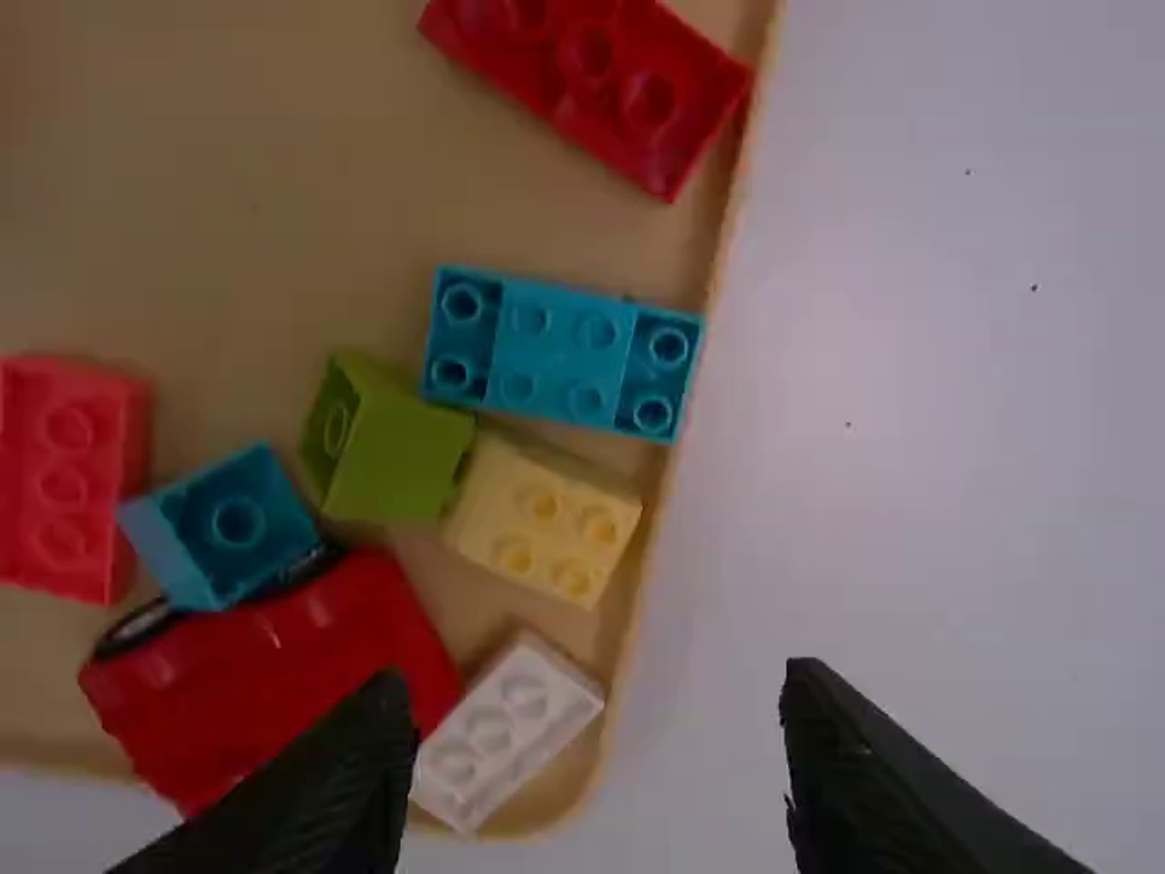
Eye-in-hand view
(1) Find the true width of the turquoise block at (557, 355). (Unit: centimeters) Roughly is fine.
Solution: Maybe 3 cm.
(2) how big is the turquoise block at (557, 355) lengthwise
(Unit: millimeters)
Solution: Probably 64 mm.
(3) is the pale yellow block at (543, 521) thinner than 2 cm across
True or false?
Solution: False
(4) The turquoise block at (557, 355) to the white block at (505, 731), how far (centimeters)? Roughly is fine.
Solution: Just about 11 cm.
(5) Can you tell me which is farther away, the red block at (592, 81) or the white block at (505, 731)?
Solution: The white block sits farther back.
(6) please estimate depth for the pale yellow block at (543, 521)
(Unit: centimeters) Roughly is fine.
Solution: Estimated at 18 cm.
